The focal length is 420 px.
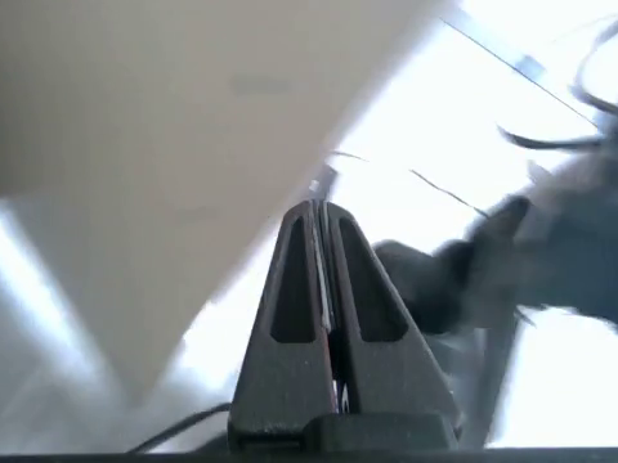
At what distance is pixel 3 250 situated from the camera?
2.227 ft

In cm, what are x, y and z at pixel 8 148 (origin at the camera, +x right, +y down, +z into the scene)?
(-37.5, -10.4, 50.1)

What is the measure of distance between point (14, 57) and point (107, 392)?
511 mm

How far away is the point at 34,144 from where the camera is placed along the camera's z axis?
485 millimetres

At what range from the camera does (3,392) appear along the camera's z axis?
0.596 metres

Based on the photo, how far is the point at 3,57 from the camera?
40.5cm

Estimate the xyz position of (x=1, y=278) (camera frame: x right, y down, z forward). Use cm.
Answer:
(-50.4, 7.7, 65.8)

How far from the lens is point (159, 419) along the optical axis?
27.26 inches

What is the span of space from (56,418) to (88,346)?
0.115 metres

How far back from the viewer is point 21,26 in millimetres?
376

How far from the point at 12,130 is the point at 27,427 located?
432mm

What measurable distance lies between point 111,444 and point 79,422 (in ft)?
0.198

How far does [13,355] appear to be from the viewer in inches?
24.53

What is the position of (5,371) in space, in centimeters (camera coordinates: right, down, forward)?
(-46.2, 21.3, 60.9)

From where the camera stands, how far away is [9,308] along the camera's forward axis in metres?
0.646

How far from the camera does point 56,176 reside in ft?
1.678
